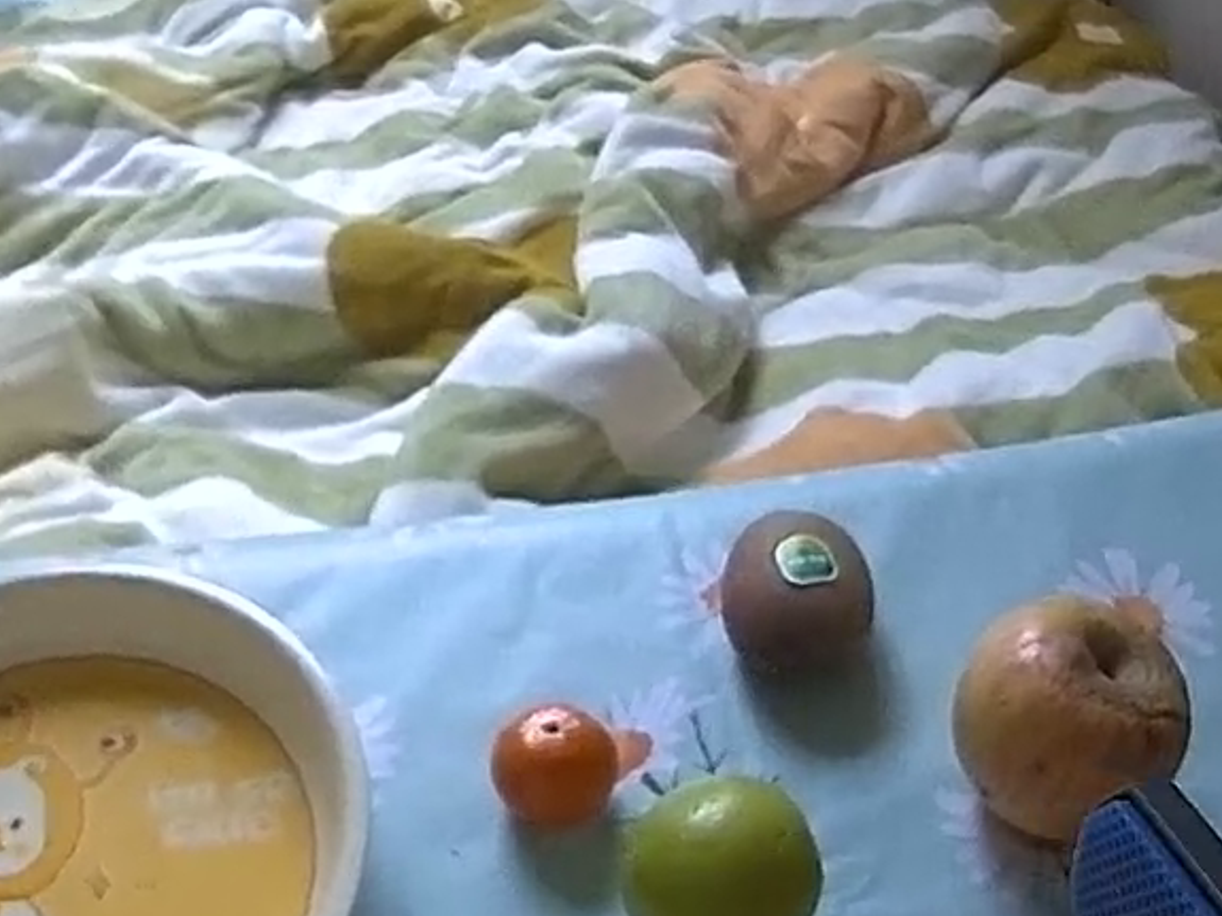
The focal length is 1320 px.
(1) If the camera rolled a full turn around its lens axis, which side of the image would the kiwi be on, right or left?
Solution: right
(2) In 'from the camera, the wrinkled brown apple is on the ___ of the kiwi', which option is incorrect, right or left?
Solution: left
